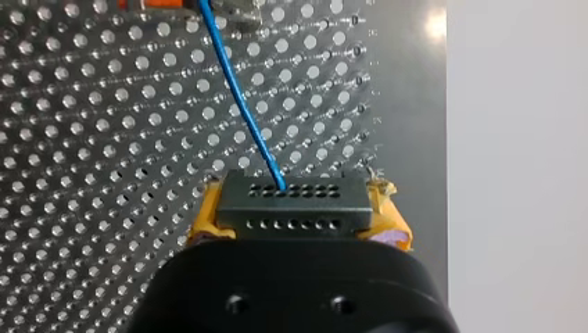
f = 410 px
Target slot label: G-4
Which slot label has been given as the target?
The target slot label is G-4.
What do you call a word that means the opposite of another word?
It is called an antonym.
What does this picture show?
A gripper with yellow-orange pieces at its sides holds a dark grey block with rows of holes and a blue cable over a perforated metal surface.
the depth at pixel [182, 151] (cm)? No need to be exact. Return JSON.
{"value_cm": 32}
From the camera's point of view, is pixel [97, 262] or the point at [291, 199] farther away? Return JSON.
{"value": "pixel [97, 262]"}
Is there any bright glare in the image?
Yes, there is a bright reflection on the plain metal near the top.
